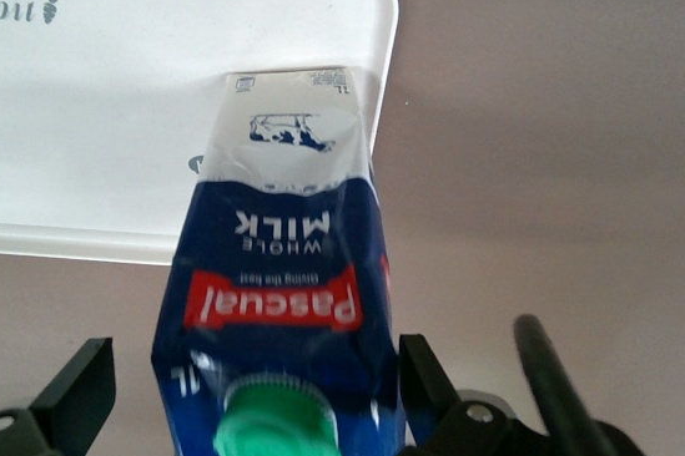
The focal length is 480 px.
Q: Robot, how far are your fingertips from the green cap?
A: 4.7cm
